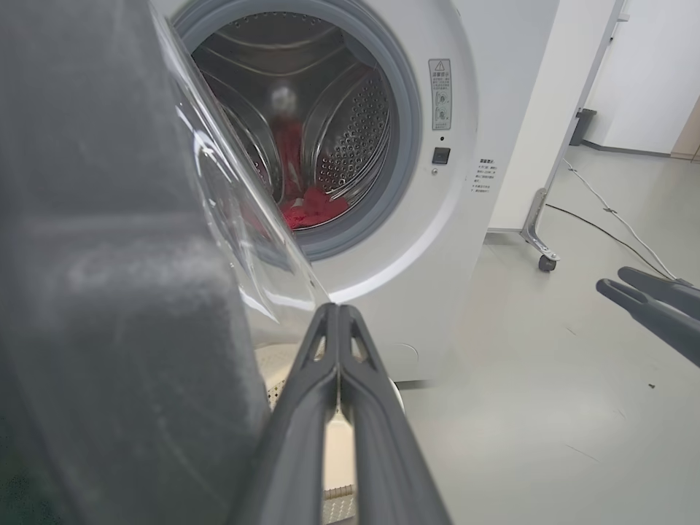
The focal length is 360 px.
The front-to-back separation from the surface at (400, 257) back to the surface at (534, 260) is 0.658 m.
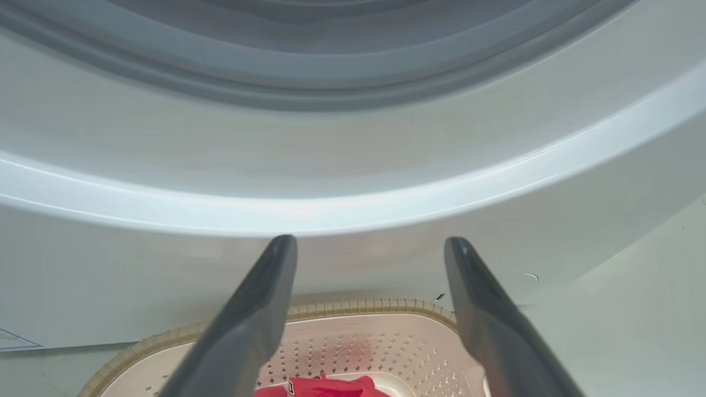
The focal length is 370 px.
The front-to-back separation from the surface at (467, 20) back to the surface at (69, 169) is 0.034 m.
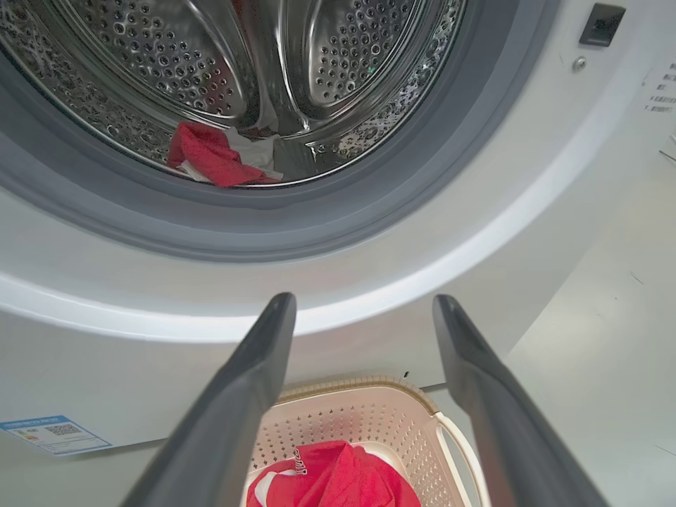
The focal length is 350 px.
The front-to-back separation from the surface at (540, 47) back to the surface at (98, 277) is 0.072 m.
